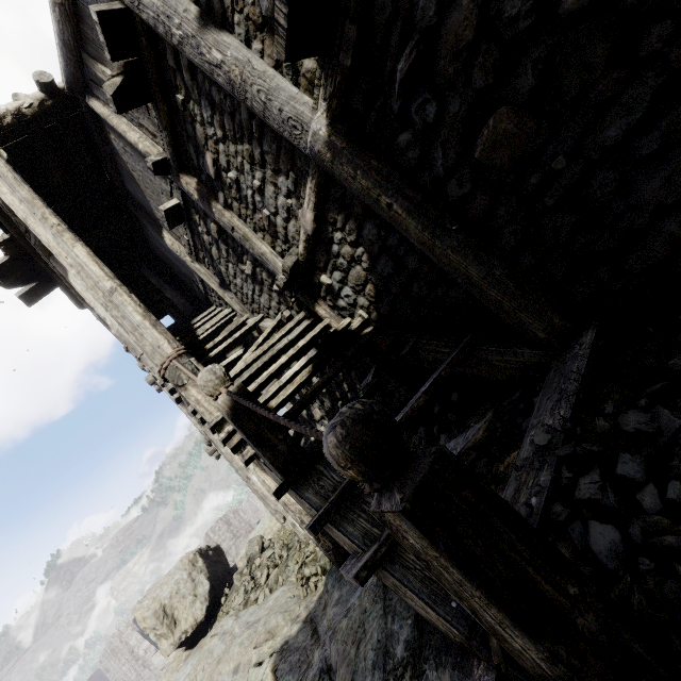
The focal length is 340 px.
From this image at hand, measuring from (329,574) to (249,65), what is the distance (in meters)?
5.57

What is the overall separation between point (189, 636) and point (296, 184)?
10947 millimetres

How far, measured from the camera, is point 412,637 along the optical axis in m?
2.08

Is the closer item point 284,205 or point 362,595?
point 362,595

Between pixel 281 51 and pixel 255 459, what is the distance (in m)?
3.45

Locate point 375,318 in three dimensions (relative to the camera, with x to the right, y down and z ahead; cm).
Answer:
(45, -28, 441)

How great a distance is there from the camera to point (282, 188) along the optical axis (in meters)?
4.05

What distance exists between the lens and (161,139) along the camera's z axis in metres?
5.21

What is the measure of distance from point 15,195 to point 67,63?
2.51 metres

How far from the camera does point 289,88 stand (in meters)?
3.00

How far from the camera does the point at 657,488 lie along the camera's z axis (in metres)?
1.33

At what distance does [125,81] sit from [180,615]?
36.4ft

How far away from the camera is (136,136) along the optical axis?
5.75 metres

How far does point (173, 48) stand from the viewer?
12.7ft

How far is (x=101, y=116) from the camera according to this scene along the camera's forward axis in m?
6.13

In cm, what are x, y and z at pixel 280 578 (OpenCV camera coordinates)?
(-107, 422, 604)

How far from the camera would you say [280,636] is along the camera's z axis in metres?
4.24

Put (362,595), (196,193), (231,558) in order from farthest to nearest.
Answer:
(231,558), (196,193), (362,595)

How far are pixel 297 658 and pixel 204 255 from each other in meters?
6.81

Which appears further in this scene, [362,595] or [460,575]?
[362,595]

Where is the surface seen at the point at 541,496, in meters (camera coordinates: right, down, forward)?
(1.09, 0.85, 1.86)

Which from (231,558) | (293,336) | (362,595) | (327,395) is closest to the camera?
(362,595)
